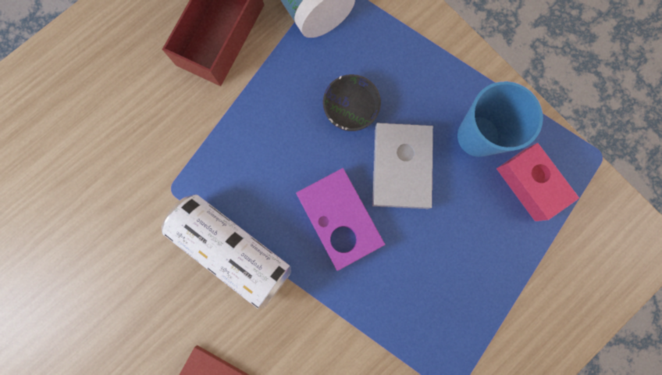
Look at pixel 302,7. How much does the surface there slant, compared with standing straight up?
42 degrees
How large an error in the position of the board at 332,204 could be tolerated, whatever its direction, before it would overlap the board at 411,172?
1 cm
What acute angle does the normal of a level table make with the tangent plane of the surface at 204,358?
89 degrees
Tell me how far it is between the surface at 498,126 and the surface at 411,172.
12 cm
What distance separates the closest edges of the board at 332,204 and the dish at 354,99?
4 cm
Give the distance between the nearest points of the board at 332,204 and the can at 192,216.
4 cm
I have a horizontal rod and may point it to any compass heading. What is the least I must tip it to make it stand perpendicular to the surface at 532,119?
8 degrees
